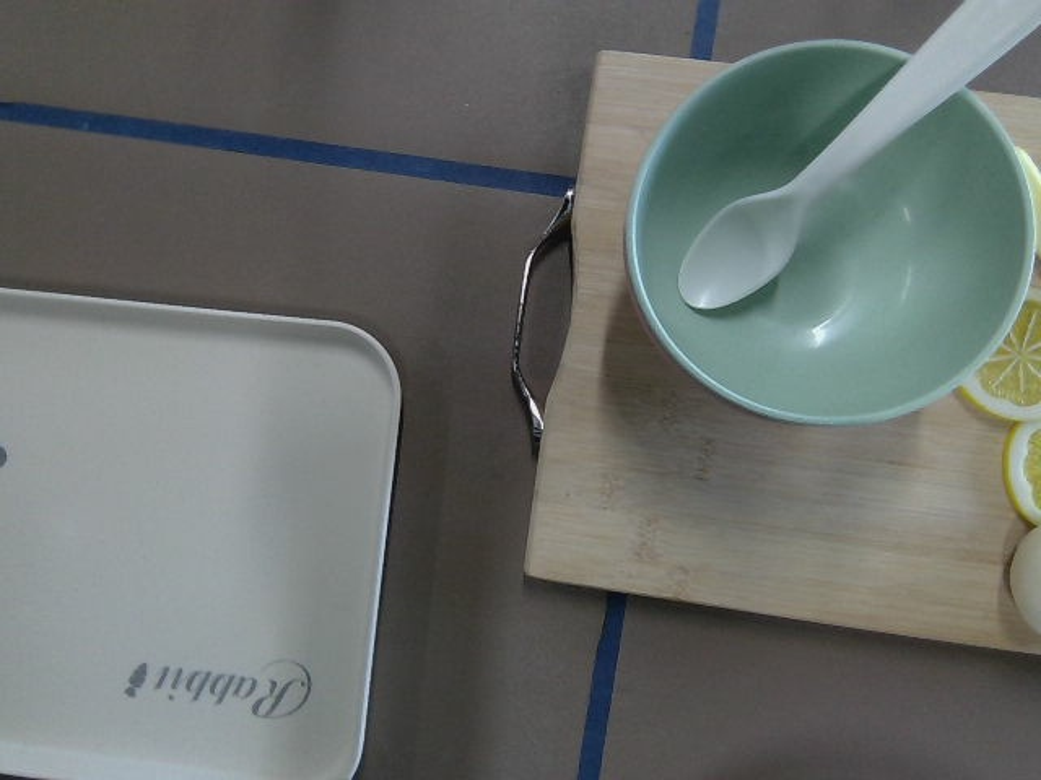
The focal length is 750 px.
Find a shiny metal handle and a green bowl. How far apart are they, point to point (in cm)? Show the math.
Shiny metal handle: at (558, 231), depth ≈ 34.8 cm
Green bowl: at (898, 293), depth ≈ 29.9 cm
Difference across the image ≈ 13.7 cm
Depth difference = 34.8 - 29.9 = 4.9 cm
Straight-line distance = √(difference across the image² + depth difference²) = √(13.7² + 4.9²) = 14.5 cm
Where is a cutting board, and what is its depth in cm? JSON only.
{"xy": [674, 494], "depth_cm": 33.2}
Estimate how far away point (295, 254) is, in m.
0.355
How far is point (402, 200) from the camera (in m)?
0.354
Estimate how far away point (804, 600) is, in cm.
32.9
